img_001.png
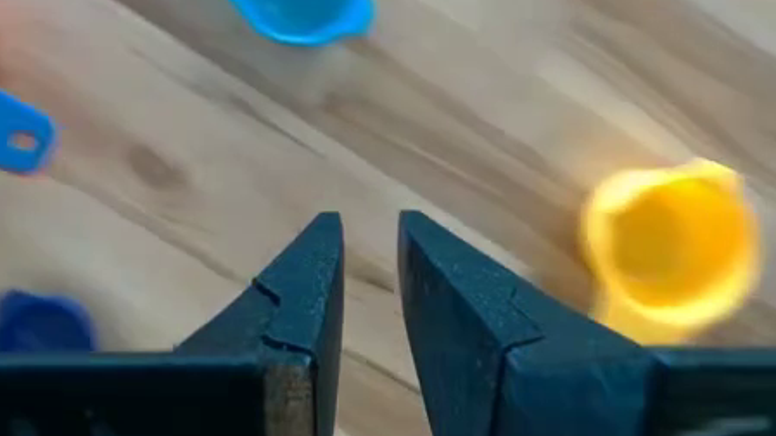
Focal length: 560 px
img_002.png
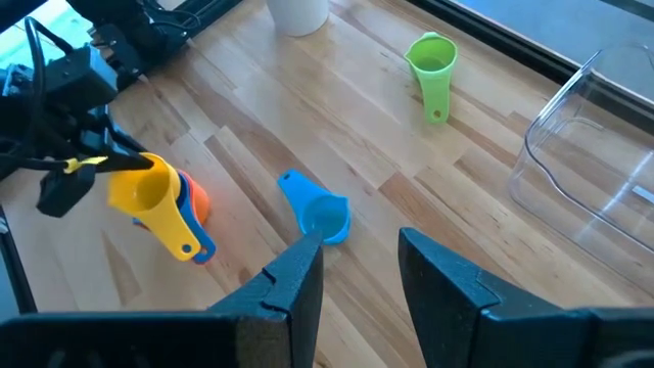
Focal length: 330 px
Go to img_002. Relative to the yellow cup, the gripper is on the right.
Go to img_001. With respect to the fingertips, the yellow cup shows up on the right side of the frame.
